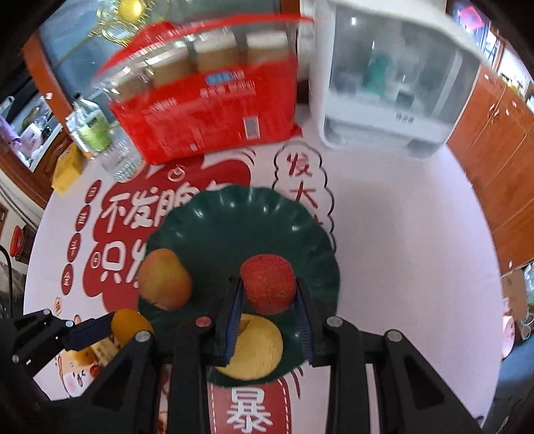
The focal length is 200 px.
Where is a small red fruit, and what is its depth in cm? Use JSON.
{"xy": [267, 276], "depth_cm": 10.6}
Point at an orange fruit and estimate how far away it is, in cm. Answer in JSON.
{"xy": [166, 283], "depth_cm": 17.4}
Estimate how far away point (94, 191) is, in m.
0.327
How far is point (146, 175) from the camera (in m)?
0.324
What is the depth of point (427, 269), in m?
0.220
